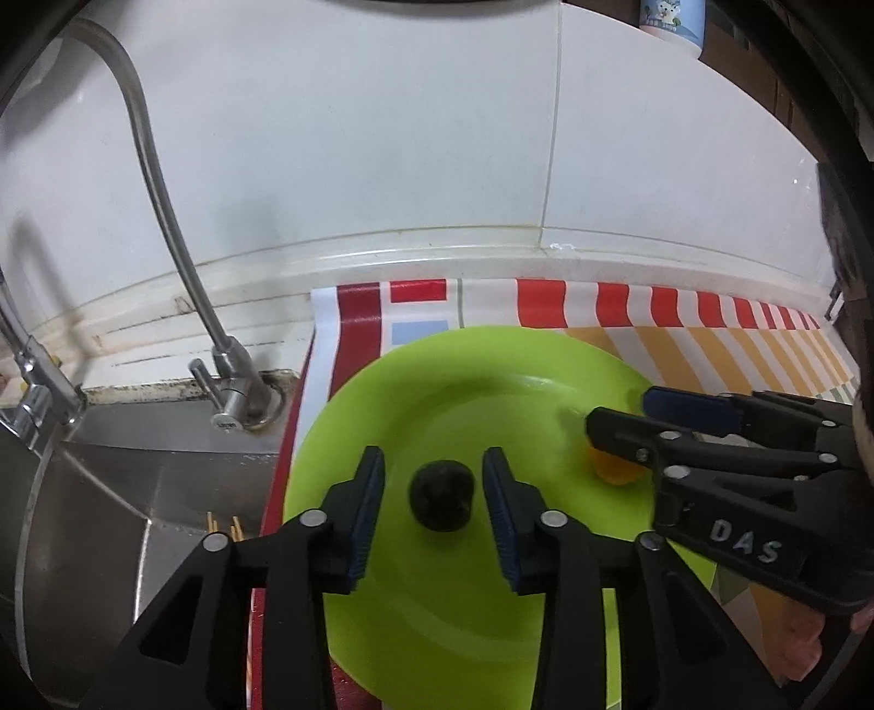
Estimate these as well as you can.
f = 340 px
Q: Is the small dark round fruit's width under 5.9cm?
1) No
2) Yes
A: 2)
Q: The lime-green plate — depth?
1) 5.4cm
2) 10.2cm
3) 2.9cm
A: 2)
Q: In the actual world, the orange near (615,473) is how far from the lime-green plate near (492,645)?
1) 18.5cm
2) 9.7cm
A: 2)
